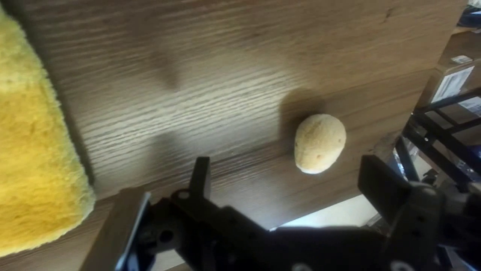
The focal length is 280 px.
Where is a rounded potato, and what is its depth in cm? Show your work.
Position in the image: (319, 145)
Edge pixels: (294, 142), (345, 145)
Size in pixels = sqrt((345 - 294)**2 + (145 - 142)**2) = 51 px
Physical size ~ 4.0 cm
Distance = focal length * physical size / size in pixels = 280 * 4.0 / 51 = 22.0 cm
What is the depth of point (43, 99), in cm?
13.8
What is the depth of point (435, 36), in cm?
20.5
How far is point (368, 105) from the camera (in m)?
0.237
